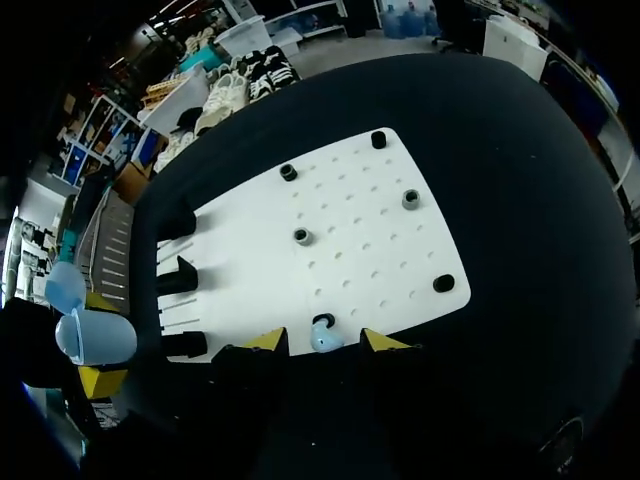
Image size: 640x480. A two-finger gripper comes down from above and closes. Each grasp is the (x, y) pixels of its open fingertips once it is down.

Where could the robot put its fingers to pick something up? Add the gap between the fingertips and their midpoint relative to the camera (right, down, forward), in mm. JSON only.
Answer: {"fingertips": [[185, 321], [194, 366]], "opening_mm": 45, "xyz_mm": [-129, 89, 156]}

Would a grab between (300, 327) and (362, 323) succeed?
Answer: No

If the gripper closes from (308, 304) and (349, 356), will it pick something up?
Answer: Yes

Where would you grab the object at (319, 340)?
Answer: [[302, 302], [358, 358]]

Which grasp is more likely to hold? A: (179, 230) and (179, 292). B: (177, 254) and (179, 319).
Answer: B

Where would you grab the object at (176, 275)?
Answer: [[166, 299], [203, 251]]

